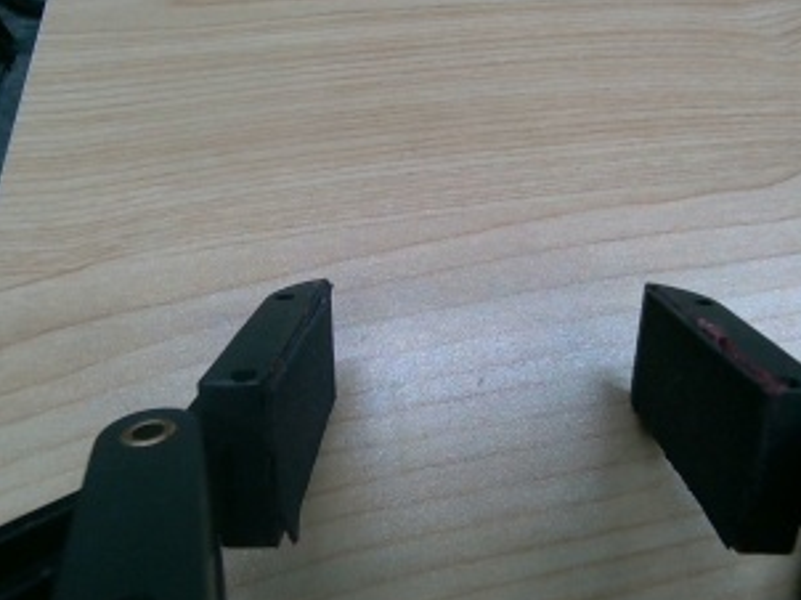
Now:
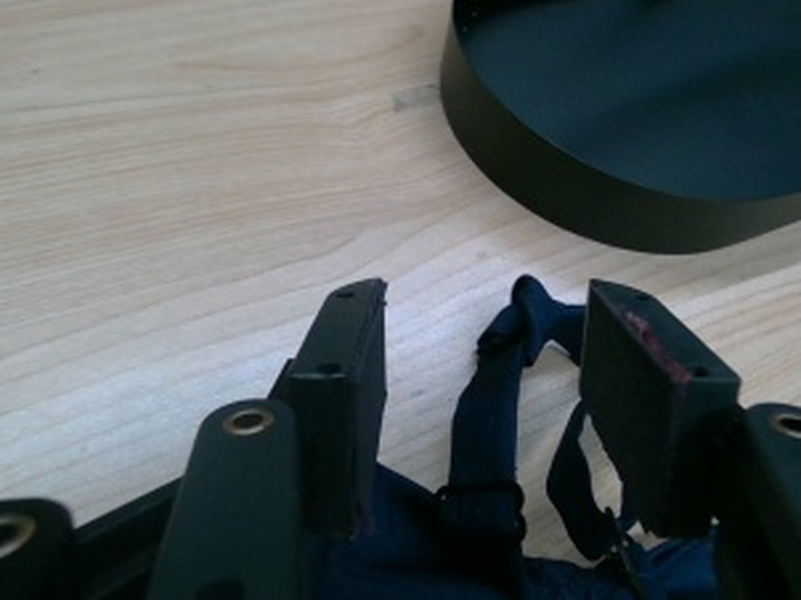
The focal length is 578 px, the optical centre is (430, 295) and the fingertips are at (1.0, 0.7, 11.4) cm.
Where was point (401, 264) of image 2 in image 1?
out of view
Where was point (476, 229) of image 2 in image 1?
out of view
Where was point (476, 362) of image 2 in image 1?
out of view
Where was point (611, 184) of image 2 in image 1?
out of view
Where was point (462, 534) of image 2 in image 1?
out of view
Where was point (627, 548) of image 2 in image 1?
out of view
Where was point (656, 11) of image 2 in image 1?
out of view
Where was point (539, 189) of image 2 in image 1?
out of view
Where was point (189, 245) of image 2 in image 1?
[589, 154]
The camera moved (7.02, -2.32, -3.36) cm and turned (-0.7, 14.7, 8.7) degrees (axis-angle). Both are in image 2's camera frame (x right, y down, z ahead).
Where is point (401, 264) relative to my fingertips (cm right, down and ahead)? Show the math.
In image 1: out of view, so can't triangulate
Depth ~ 18.4 cm
Right of the camera = (x - centre x) * depth / focal length = (401 - 430) * 18.4 / 578 = -0.9 cm
Down from the camera = (y - centre y) * depth / focal length = (264 - 295) * 18.4 / 578 = -1.0 cm
From the fingertips = (right, down, depth) - fingertips = (-0.9, -1.0, 18.4) - (1.0, 0.7, 11.4) = (-1.9, -1.7, 7.0) cm
Between the fingers? no
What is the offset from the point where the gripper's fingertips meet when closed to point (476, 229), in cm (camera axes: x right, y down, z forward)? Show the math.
In image 1: out of view, so can't triangulate
Depth ~ 19.5 cm
Right of the camera = (x - centre x) * depth / focal length = (476 - 430) * 19.5 / 578 = 1.6 cm
Down from the camera = (y - centre y) * depth / focal length = (229 - 295) * 19.5 / 578 = -2.2 cm
From the fingertips = (right, down, depth) - fingertips = (1.6, -2.2, 19.5) - (1.0, 0.7, 11.4) = (0.6, -2.9, 8.1) cm
Between the fingers? no
